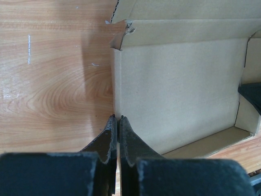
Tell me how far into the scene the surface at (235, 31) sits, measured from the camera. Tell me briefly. About 20.7 centimetres from the camera.
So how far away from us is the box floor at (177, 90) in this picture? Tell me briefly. The camera is 19.8 centimetres from the box floor at (177, 90).
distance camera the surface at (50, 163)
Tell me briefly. It's about 3.2 centimetres away.
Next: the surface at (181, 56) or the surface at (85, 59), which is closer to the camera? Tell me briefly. Pretty sure it's the surface at (85, 59).
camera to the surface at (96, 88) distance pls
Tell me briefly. I'd estimate 16.8 centimetres.
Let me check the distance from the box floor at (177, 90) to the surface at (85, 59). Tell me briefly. About 10.5 centimetres, straight-line.
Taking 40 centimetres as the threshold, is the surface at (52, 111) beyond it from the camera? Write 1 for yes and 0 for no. 0
